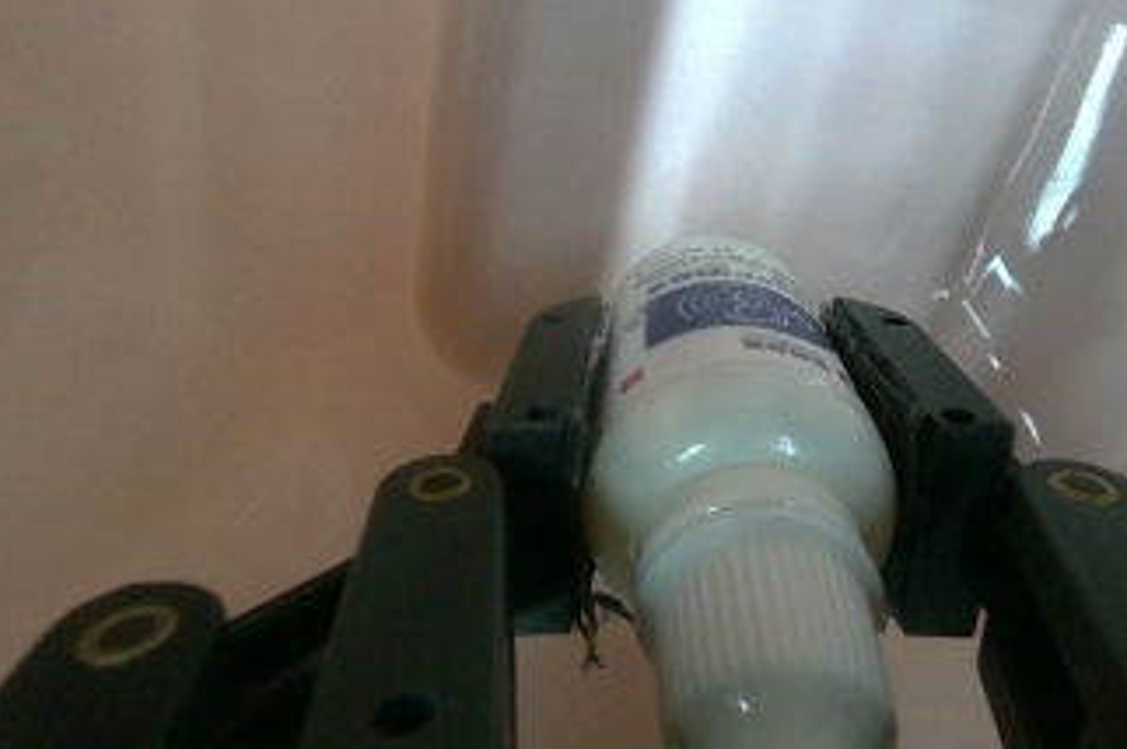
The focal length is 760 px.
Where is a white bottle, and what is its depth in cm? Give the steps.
Position in the image: (740, 477)
Opposite edges: (589, 493), (894, 493)
Size in pixels = 894 − 589 = 305 px
Real size ≈ 3.1 cm
Depth = focal length × real size ÷ size in pixels = 760 × 3.1 ÷ 305 = 7.7 cm
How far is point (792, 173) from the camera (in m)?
0.129
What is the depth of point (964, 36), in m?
0.117
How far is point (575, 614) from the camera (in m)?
0.081
